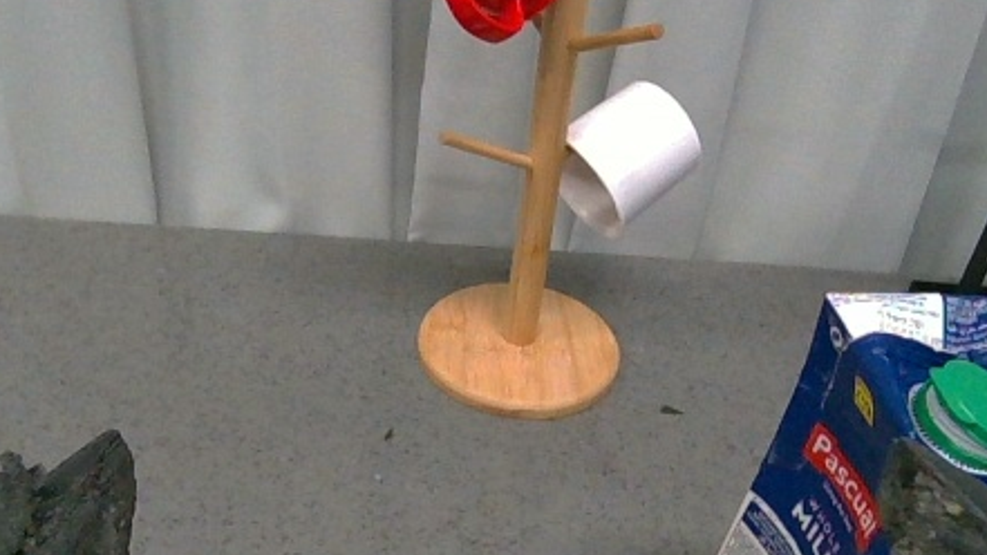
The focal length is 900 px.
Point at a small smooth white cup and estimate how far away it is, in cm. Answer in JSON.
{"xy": [634, 144], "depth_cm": 49.8}
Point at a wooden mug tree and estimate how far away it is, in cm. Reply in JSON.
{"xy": [515, 350], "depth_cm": 56.9}
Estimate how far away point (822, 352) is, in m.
0.289
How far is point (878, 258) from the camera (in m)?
0.704
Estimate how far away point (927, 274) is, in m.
0.725
